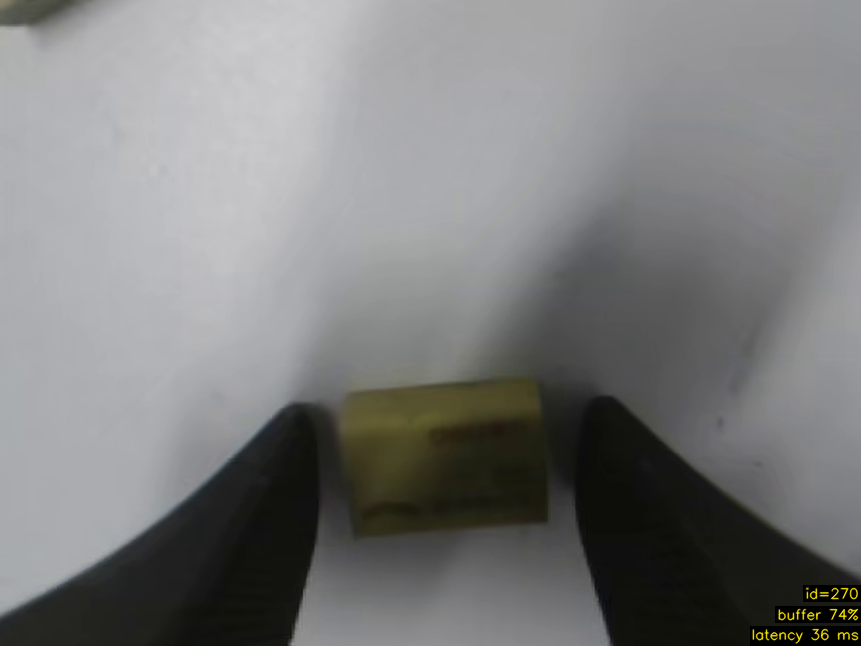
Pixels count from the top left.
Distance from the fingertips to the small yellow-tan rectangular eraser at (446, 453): 1.6 cm.
